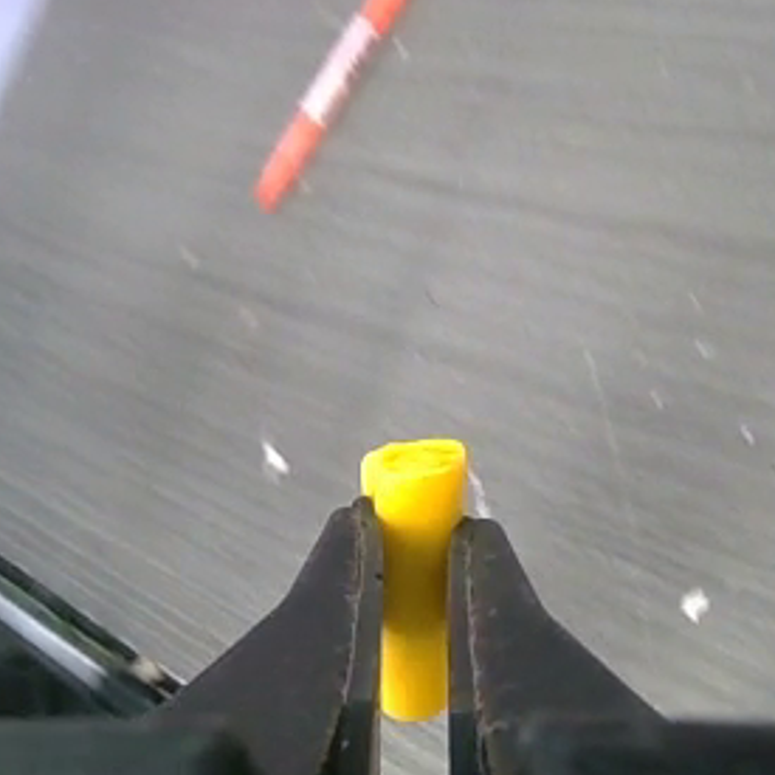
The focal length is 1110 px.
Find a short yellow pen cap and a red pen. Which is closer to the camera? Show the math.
Short yellow pen cap: pixel (412, 565), depth ≈ 13.8 cm
Red pen: pixel (342, 69), depth ≈ 49.4 cm
Compare the depths: 13.8 < 49.4
Answer: short yellow pen cap
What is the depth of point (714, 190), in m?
0.386
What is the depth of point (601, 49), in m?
0.428
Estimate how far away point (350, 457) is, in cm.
44.0
